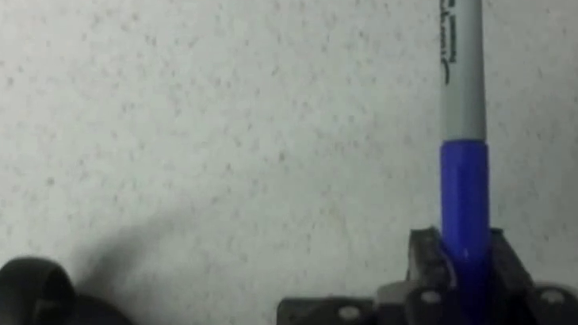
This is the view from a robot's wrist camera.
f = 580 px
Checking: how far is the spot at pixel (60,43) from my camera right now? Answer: Maybe 0.25 m.
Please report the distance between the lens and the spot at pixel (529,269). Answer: Maybe 0.28 m.
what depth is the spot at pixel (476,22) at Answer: Looks like 0.16 m.
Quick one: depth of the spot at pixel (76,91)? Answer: About 0.26 m from the camera.
